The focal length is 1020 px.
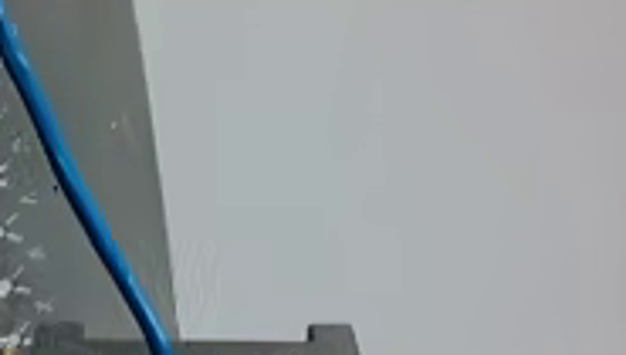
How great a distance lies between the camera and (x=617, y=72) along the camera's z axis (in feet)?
3.924

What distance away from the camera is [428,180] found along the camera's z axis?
1.027 metres

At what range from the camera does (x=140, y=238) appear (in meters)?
0.375

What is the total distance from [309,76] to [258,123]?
7.2 centimetres

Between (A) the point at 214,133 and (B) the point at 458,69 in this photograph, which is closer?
(A) the point at 214,133

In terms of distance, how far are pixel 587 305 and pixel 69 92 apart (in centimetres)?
89.1

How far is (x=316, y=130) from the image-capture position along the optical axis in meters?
0.971

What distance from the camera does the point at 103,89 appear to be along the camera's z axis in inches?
14.82

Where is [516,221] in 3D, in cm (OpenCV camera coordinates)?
(21.3, 4.8, 111.6)

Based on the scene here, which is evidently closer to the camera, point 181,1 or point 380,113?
point 181,1

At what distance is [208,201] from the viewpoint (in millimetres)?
922

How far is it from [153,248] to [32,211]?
0.047m

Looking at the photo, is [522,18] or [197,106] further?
[522,18]

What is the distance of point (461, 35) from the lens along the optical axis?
104.4 centimetres

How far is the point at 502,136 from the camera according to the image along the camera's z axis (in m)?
1.080

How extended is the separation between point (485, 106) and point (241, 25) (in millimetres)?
276

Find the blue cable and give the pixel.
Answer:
(35,113)

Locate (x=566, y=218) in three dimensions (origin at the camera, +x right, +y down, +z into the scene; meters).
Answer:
(0.273, 0.046, 1.153)
